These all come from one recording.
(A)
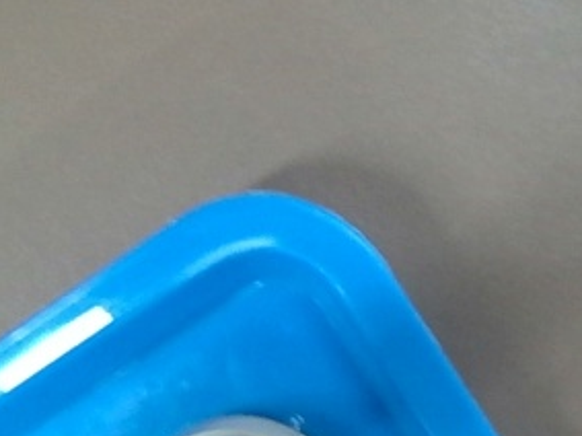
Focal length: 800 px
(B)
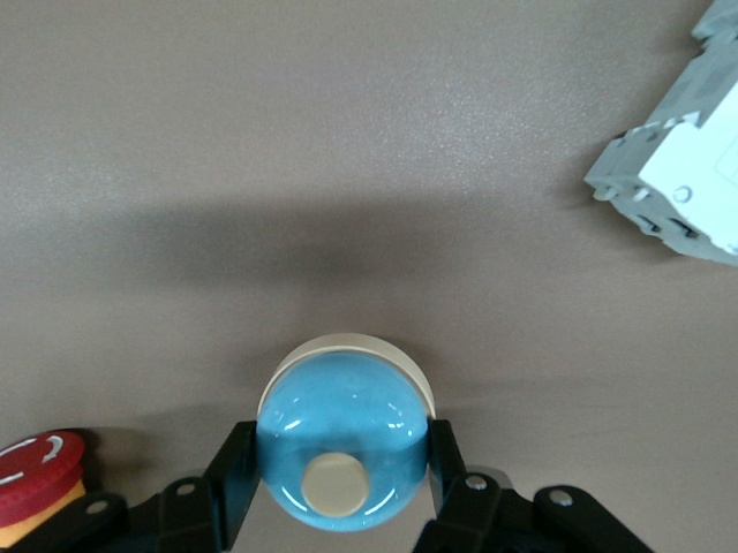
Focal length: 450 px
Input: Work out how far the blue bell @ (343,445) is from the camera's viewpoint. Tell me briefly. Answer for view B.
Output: It's 12.8 centimetres away.
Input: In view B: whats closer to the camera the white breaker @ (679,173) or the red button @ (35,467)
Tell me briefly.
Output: Looks like the white breaker.
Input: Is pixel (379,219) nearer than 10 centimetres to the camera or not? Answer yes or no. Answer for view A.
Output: No.
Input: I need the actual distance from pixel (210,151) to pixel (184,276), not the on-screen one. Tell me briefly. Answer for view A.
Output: That's roughly 4.5 centimetres.
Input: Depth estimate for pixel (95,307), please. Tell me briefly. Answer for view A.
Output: Maybe 20.2 centimetres.
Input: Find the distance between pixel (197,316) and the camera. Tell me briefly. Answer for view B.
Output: It's about 16.1 centimetres away.
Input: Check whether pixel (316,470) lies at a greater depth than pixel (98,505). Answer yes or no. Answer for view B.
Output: Yes.
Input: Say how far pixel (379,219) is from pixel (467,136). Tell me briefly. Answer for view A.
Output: Best guess: 3.3 centimetres.
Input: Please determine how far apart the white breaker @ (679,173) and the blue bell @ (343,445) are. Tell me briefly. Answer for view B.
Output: That's roughly 11.3 centimetres.
